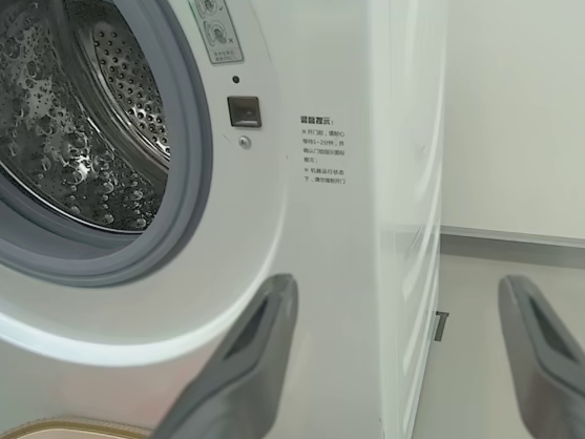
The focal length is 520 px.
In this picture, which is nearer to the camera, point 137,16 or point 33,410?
point 137,16

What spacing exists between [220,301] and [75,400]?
224 mm

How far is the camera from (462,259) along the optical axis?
1.06 m

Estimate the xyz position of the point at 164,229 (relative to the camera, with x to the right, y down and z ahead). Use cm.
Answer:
(-10.1, 0.9, 43.8)

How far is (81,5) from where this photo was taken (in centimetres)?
81.6

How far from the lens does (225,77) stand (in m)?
0.37

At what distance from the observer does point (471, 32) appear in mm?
881

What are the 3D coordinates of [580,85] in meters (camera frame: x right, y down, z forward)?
(0.490, -0.234, 0.838)

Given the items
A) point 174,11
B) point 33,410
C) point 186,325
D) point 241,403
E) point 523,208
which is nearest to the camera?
point 241,403

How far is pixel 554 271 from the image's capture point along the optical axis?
3.219 ft

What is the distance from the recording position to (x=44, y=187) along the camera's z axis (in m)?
0.64

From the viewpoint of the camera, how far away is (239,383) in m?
0.08

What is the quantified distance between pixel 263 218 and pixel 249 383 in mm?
323

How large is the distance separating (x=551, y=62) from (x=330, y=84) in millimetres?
687

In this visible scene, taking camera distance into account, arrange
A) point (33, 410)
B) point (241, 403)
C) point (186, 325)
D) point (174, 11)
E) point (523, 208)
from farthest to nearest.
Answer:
point (523, 208), point (33, 410), point (186, 325), point (174, 11), point (241, 403)

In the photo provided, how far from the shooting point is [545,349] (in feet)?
0.28

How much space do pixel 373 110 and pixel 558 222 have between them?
29.96 inches

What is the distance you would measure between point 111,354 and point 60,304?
0.222 feet

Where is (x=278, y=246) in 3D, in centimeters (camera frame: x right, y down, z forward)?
(-0.9, 2.0, 38.9)

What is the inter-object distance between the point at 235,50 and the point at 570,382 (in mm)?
325

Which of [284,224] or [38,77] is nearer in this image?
[284,224]

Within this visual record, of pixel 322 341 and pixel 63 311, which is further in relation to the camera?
pixel 63 311

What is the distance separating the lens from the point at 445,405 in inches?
27.30
